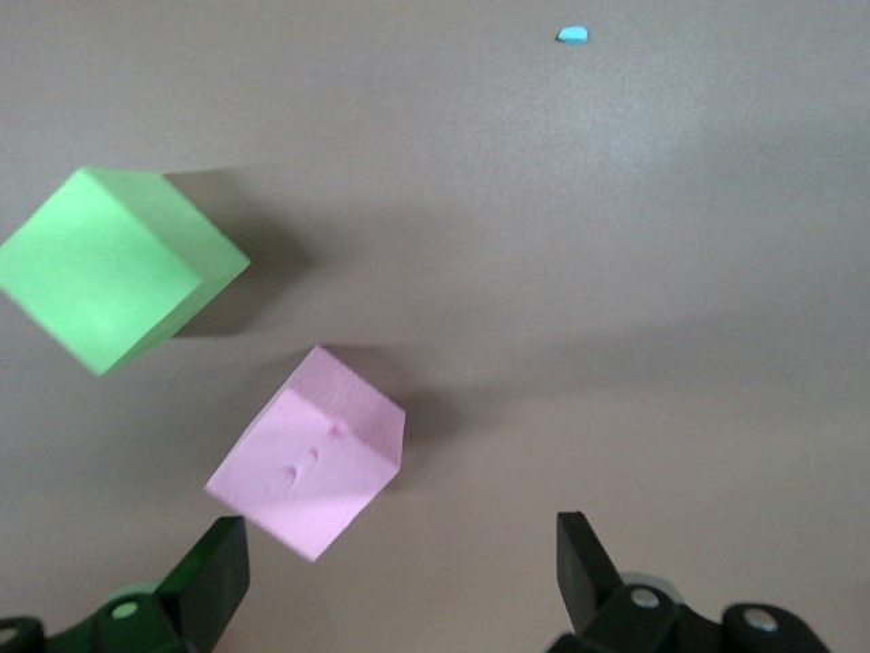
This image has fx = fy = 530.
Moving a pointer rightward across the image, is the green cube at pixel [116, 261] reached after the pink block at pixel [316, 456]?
no
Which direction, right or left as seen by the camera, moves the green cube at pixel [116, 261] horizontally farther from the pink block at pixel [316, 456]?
left
